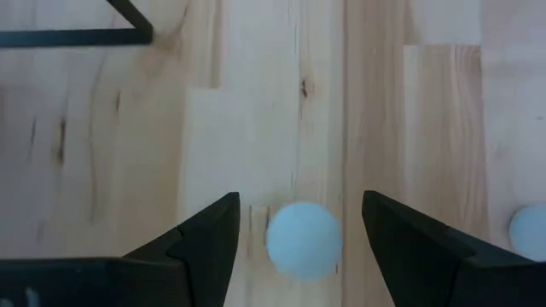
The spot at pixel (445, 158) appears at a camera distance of 15 centimetres.
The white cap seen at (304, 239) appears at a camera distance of 10 centimetres.
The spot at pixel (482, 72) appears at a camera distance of 16 centimetres.
